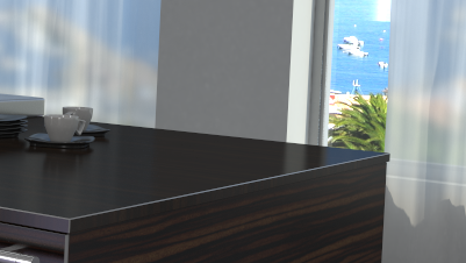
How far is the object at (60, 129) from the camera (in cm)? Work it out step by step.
Endpoints: (27, 137), (94, 137)
Real span ≈ 15.3 cm
Apparent span = 94 - 27 = 67 px
Focal length ≈ 1030 px
Depth = focal length · real span / apparent span = 1030 · 15.3 / 67 = 235.2 cm
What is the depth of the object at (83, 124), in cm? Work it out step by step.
Endpoints: (69, 106), (97, 137)
Real span ≈ 10.6 cm
Apparent span = √((97 - 69)² + (137 - 106)²) = 42 px
Depth = focal length · real span / apparent span = 1030 · 10.6 / 42 = 260.0 cm
